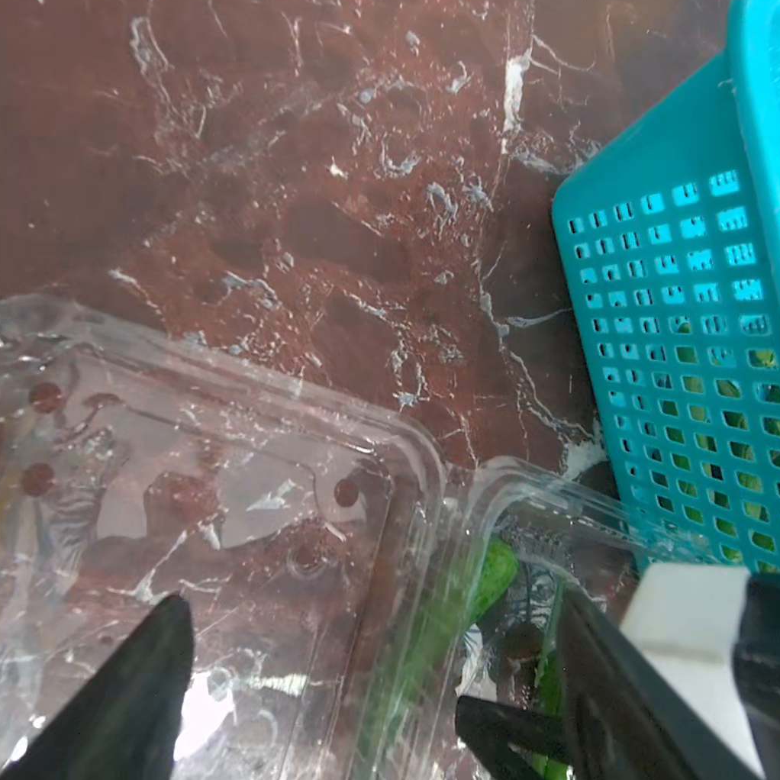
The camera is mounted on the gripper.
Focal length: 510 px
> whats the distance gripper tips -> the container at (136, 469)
9.2 centimeters.
